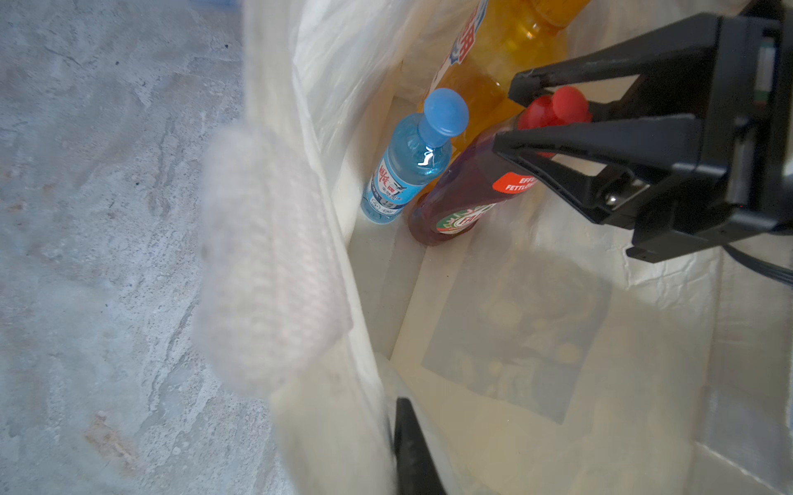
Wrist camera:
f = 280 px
| remaining fingertip advance to the dark-red bottle located at [480, 181] | 12.4 cm. |
| fingertip-to-small blue bottle located at [416, 155] lateral offset | Right: 1.9 cm. |
| estimated depth of the small blue bottle located at [416, 155] | 20.3 cm. |
